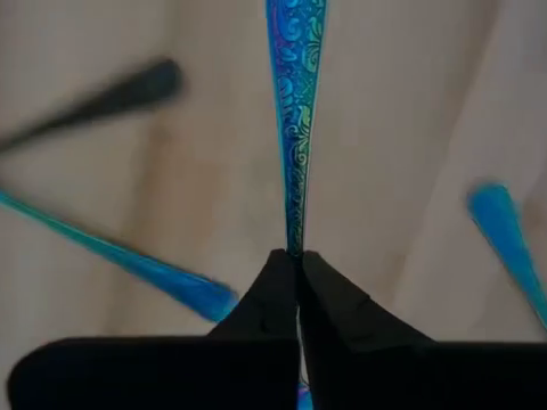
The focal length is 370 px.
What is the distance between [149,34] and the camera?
6.48 inches

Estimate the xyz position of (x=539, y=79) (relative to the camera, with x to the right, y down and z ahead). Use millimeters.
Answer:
(124, -59, 172)

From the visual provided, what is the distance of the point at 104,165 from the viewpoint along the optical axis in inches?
6.88

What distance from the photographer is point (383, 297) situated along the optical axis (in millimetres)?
190

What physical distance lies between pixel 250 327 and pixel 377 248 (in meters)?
0.14

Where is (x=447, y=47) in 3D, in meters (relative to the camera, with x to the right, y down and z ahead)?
(0.079, -0.072, 0.168)

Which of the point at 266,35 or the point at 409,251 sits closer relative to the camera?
the point at 266,35

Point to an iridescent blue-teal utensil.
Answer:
(296, 125)

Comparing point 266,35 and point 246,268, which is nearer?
point 266,35

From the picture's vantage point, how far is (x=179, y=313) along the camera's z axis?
0.19 m

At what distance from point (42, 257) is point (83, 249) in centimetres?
2.2

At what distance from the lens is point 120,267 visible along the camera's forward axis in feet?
0.60

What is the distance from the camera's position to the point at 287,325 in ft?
0.21

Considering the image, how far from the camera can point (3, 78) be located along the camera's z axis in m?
0.17

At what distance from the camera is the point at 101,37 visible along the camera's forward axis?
0.16 meters

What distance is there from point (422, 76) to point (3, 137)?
0.20 metres
